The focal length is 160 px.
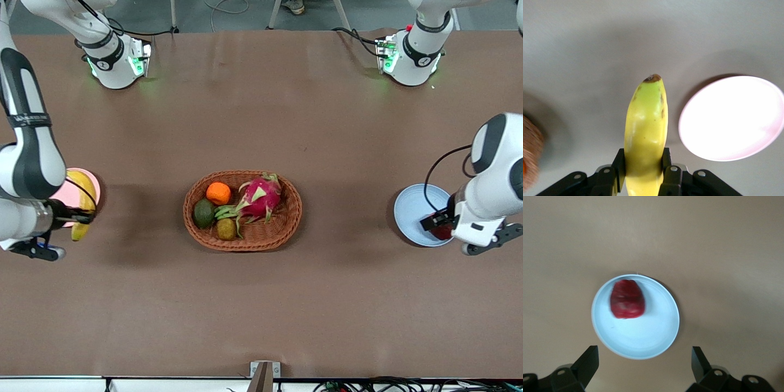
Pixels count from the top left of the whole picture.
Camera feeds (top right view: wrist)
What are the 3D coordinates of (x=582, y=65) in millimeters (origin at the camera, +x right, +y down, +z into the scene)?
(-128, -59, 279)

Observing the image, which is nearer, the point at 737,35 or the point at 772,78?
the point at 737,35

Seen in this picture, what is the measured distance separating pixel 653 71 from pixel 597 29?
0.370ft

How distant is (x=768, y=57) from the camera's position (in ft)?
0.864

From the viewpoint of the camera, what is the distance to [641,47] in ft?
0.860

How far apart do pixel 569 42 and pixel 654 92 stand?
0.214 meters

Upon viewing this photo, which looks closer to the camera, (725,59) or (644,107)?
(644,107)

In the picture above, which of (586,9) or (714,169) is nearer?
(586,9)

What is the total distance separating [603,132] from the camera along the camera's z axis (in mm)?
350

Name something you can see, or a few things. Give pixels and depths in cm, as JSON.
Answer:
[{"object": "banana", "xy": [645, 126], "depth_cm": 12.7}, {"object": "pink plate", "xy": [733, 118], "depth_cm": 31.5}]

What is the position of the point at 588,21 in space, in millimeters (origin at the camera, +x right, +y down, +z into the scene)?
(-104, -121, 246)

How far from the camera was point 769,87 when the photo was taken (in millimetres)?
268

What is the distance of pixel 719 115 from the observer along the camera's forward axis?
0.312 meters

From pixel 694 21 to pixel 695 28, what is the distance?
11 millimetres

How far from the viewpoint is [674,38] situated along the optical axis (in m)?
0.254

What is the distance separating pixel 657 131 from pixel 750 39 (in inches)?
9.03

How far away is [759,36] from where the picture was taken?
9.78 inches

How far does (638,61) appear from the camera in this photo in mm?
273
